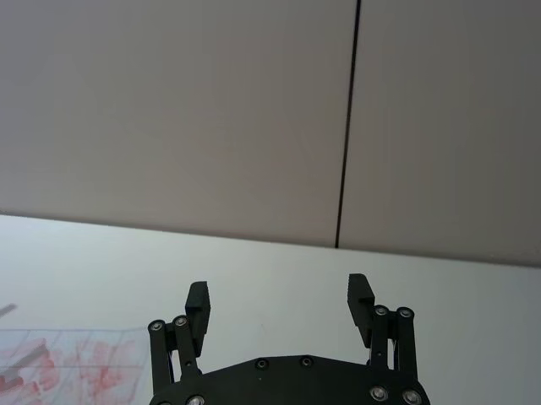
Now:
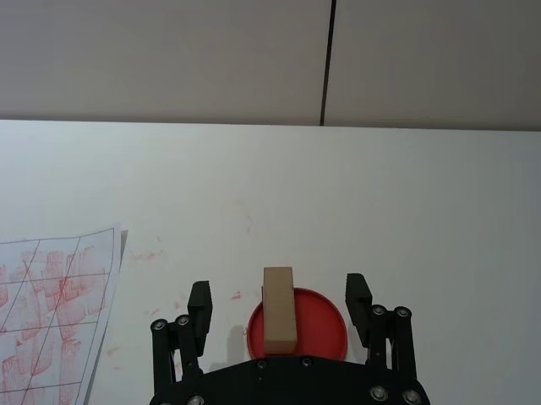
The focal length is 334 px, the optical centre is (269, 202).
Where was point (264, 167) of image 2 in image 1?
[282, 282]
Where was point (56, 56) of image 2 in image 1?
[130, 181]
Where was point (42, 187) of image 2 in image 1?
[101, 284]
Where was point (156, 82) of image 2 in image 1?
[202, 203]
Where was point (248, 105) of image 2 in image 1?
[275, 226]
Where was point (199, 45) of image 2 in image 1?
[239, 180]
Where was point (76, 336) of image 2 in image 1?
out of view
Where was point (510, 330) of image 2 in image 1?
out of view
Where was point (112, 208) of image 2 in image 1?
[153, 308]
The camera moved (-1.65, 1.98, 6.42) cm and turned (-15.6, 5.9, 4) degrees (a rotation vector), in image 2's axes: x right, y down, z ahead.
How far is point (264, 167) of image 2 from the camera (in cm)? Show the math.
Match in image 1: (282, 282)
Lens distortion: small
With the camera's turn undone = (282, 282) rotated by (15.6, -5.9, -4) degrees = (250, 190)
Shift in y = 190 − 167 = 23 px
Pixels from centre = 190 − 202 = -12 px
Depth = (focal length × move down − pixels from centre × move ahead) ÷ shift = (334 × 1.98 − (-12) × 6.42) ÷ 23 = (661.32 − (-77.04)) ÷ 23 = 738.36 ÷ 23 = 32.1 cm
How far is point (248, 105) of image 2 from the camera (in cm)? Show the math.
Match in image 1: (275, 226)
Lens distortion: small
With the camera's turn undone = (275, 226) rotated by (15.6, -5.9, -4) degrees = (239, 135)
Shift in y = 135 − 105 = 30 px
Pixels from centre = 135 − 202 = -67 px
Depth = (focal length × move down − pixels from centre × move ahead) ÷ shift = (334 × 1.98 − (-67) × 6.42) ÷ 30 = (661.32 − (-430.14)) ÷ 30 = 1091.46 ÷ 30 = 36.4 cm
